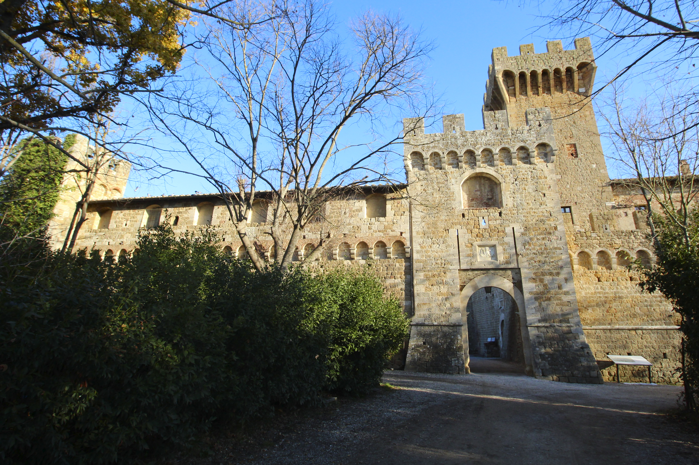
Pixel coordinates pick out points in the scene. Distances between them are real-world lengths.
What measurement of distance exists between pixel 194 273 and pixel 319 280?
3.14 m

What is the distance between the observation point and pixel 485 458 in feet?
14.0

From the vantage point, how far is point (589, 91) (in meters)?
19.8

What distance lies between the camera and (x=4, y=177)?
6.95 meters

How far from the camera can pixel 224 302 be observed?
493cm

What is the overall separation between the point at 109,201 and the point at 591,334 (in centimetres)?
2069

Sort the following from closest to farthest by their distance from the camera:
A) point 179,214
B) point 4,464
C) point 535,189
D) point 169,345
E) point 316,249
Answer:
point 4,464
point 169,345
point 316,249
point 535,189
point 179,214

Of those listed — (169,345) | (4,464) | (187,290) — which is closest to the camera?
(4,464)

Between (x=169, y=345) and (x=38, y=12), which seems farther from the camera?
(x=38, y=12)

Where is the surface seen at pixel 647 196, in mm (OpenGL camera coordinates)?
(12699, 1530, -15734)

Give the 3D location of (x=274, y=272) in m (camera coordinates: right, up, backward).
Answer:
(-1.20, -0.65, -5.95)

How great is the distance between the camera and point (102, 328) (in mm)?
3355

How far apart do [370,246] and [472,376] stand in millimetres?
5687

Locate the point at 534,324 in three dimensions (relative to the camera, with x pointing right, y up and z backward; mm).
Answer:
(6045, -3004, -12102)

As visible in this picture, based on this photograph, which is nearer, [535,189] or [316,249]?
[316,249]

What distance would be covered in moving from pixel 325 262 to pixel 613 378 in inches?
424

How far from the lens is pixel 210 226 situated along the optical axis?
15.5m

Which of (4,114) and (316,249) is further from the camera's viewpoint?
(316,249)

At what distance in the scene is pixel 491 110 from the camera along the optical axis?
2173 centimetres

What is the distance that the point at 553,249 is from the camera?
1278cm

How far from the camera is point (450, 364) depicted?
38.4 feet

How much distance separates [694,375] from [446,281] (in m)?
7.75

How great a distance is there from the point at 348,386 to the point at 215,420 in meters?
2.95
